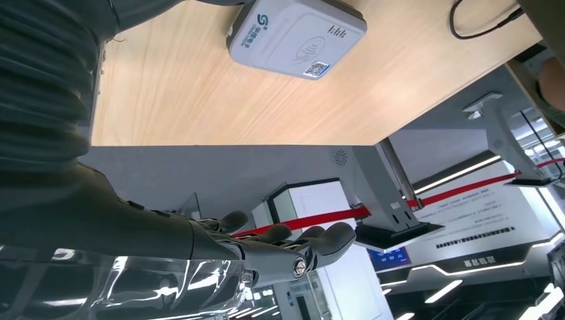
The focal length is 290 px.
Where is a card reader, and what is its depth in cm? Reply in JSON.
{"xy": [291, 36], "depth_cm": 26.1}
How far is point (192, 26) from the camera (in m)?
0.25
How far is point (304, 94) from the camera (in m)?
0.42
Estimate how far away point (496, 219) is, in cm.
564.7
